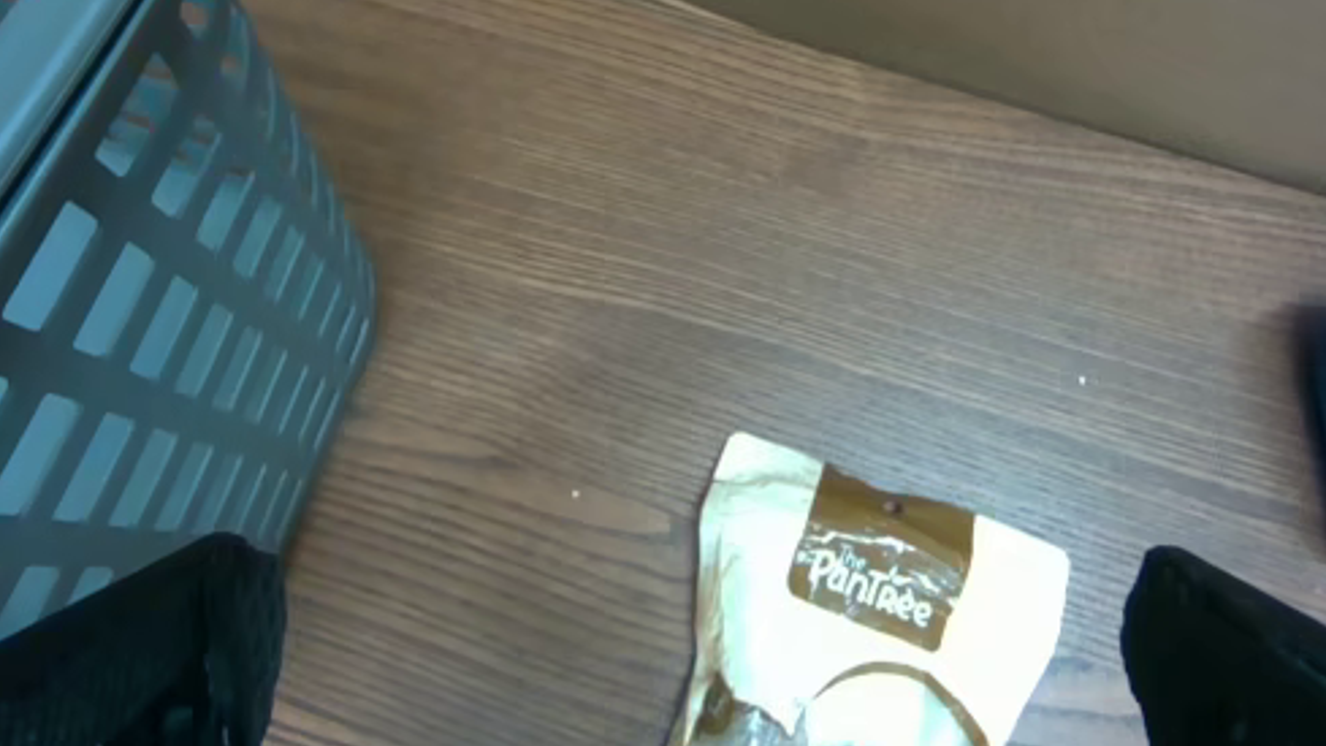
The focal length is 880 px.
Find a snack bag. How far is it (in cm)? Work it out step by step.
Position in the image: (882, 600)
Edge pixels: (698, 596), (1052, 647)
Size in pixels = √((1052 − 698)² + (647 − 596)²) = 358 px
Real size ≈ 14.8 cm
Distance = focal length × real size / size in pixels = 880 × 14.8 / 358 = 36.4 cm
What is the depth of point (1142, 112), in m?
0.448
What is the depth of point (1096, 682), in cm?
36.6
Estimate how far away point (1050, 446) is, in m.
0.401
